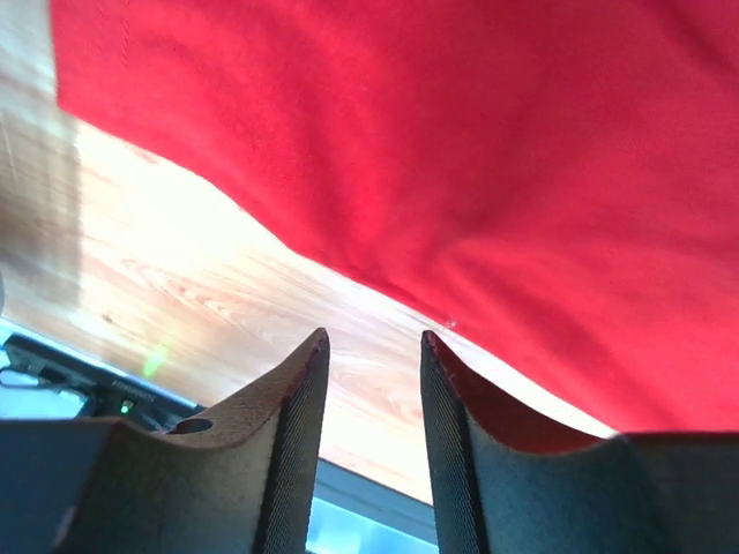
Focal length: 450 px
(1) How far into the scene is the bright red t-shirt at column 462, row 139, counting from the camera in m?
Solution: Around 0.123 m.
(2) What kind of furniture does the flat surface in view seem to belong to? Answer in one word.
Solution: Table
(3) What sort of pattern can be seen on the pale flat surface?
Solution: Wood grain
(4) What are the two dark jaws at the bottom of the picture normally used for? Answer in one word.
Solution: Gripping
